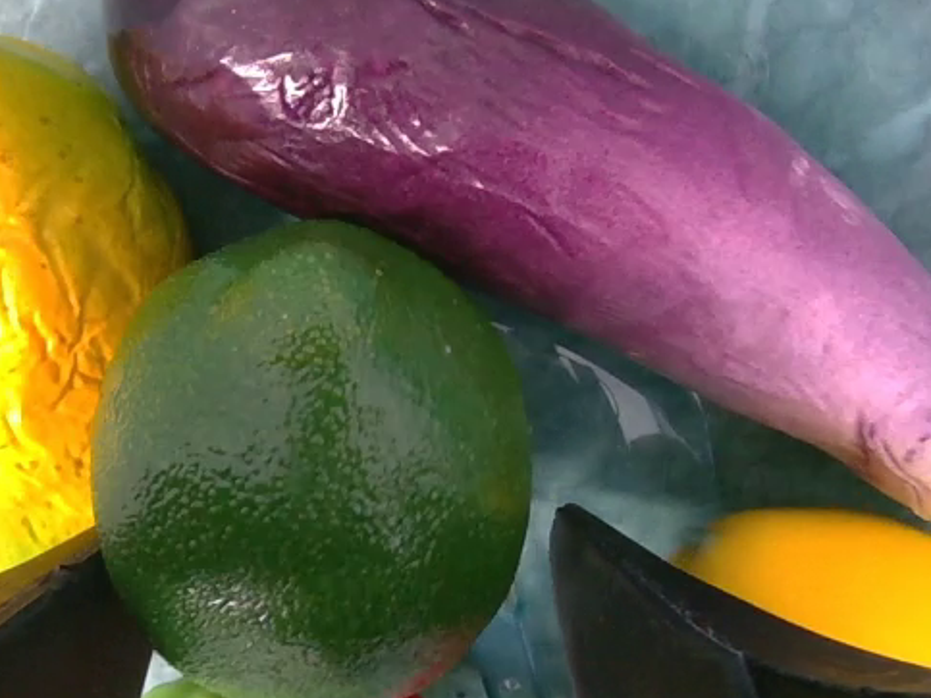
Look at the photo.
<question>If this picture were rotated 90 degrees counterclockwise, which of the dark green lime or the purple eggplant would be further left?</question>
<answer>The purple eggplant</answer>
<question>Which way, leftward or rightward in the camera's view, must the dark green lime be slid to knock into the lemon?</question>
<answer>Rightward</answer>
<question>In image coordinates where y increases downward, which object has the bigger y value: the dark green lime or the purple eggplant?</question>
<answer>The dark green lime</answer>
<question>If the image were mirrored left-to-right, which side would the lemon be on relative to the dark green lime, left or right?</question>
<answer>Left</answer>
